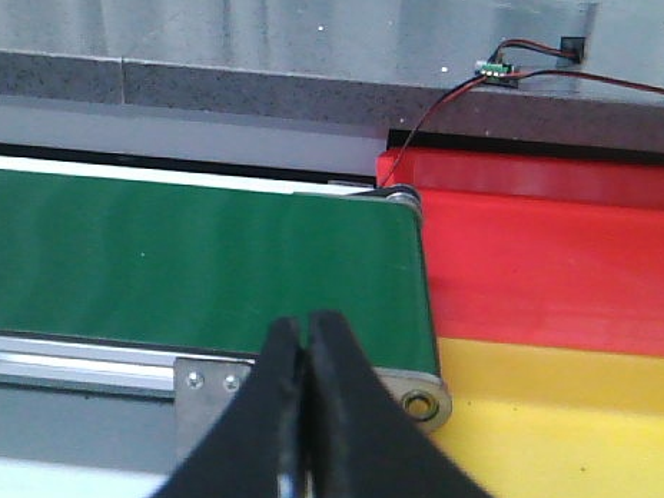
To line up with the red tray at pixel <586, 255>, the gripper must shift right.
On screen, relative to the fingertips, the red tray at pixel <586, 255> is higher.
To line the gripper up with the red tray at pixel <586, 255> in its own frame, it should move 200 mm right and 161 mm down.
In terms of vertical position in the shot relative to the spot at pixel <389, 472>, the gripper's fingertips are further up.
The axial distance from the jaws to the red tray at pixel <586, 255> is 363 mm.
